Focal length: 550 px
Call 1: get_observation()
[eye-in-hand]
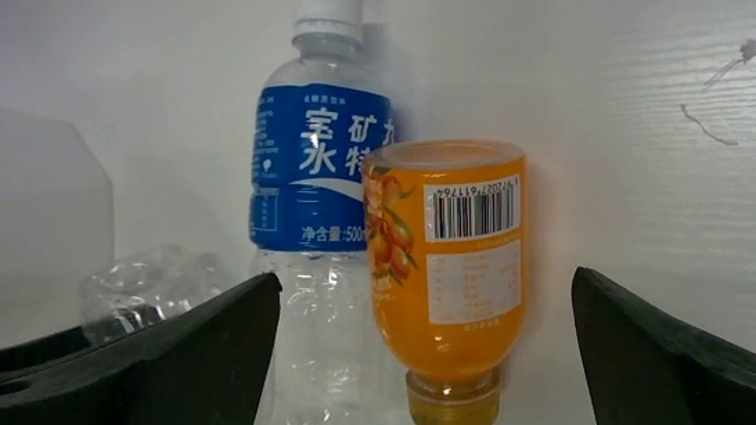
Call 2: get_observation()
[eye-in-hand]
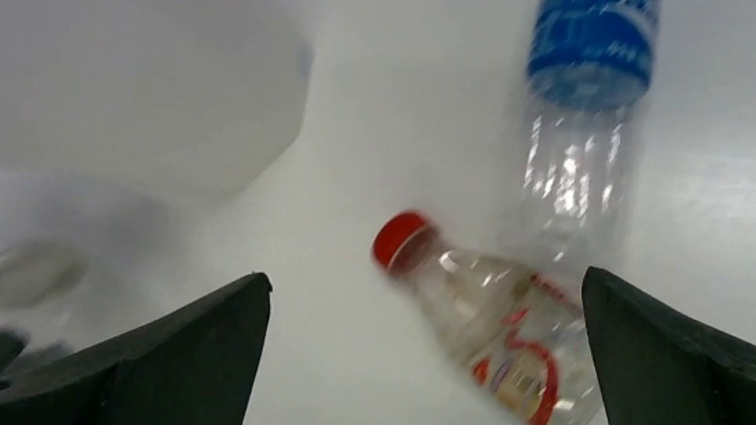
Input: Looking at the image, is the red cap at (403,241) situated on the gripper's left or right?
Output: Left.
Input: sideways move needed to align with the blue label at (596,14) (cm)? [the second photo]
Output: Right 7.8 centimeters.
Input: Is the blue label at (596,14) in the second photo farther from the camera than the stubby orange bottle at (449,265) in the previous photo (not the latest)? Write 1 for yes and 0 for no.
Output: 1
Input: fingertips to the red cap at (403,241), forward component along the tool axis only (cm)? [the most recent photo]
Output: About 10.3 centimeters.
